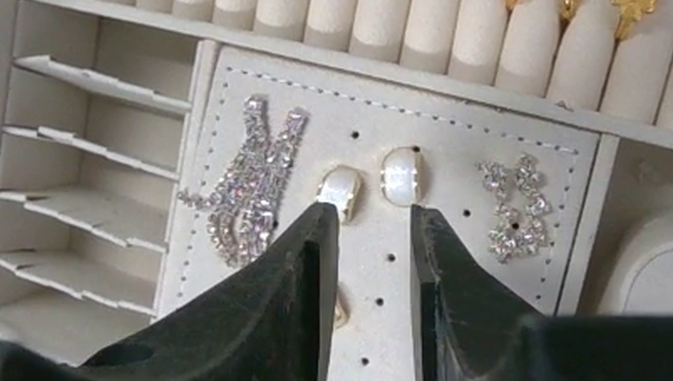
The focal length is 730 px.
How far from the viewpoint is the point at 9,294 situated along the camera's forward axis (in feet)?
0.770

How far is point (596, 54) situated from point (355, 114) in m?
0.062

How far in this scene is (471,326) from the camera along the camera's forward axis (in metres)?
0.085

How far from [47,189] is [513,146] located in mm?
148

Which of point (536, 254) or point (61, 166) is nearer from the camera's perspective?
point (536, 254)

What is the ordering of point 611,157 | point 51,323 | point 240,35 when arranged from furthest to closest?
point 51,323, point 240,35, point 611,157

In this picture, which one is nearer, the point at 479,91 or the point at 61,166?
the point at 479,91

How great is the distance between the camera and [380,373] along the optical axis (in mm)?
190

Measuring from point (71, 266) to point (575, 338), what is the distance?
0.223 metres

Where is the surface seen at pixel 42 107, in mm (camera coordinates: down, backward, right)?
(-26, -230, -90)

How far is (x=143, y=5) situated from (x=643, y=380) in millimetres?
200

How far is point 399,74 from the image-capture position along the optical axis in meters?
0.178

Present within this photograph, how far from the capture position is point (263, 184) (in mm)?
195

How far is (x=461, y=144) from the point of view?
0.584 feet

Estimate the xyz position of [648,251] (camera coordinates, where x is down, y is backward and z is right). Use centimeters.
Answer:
(1.4, -15.6, 6.9)

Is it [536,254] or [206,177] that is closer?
[536,254]

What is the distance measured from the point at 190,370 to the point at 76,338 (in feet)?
0.541

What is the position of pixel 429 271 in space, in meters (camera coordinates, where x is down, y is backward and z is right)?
(0.012, -0.107, 0.014)

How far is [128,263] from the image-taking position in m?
0.239

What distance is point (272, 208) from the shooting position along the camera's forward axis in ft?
0.641

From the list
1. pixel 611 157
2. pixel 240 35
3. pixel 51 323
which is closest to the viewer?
pixel 611 157

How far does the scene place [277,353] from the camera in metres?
0.090
